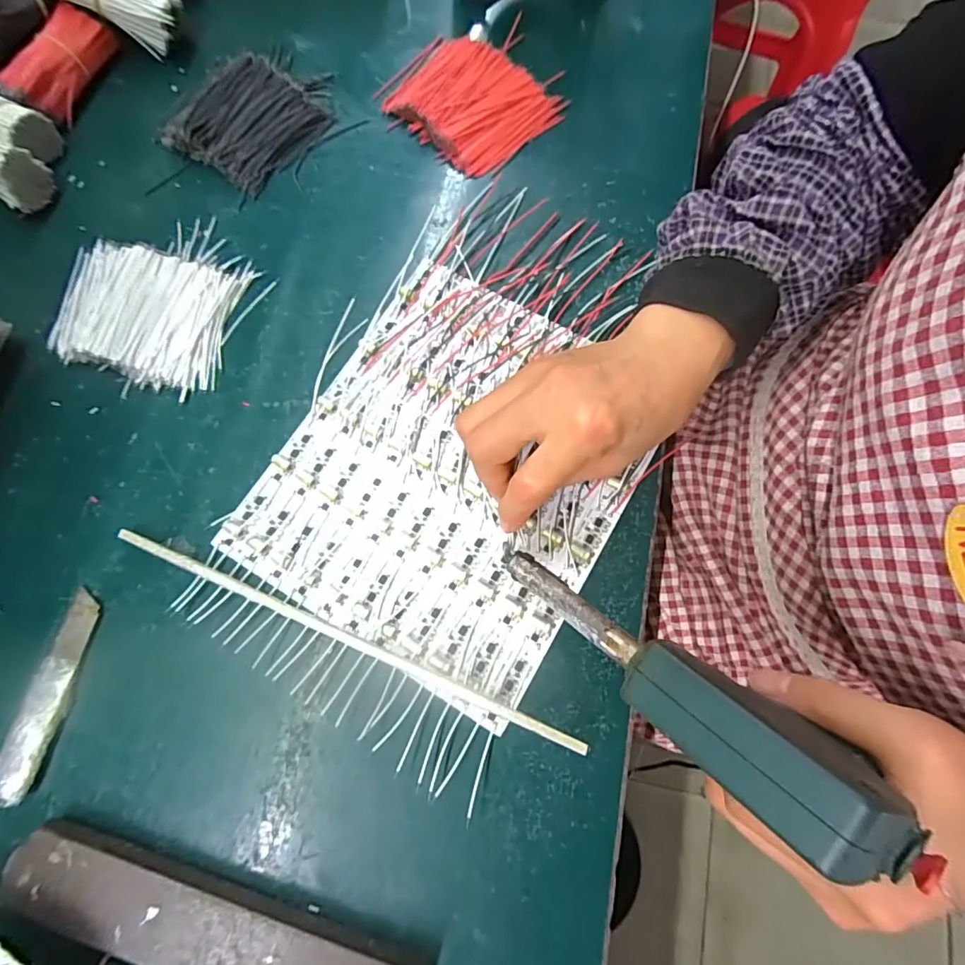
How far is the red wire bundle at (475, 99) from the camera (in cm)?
37.6
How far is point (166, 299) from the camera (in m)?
0.323
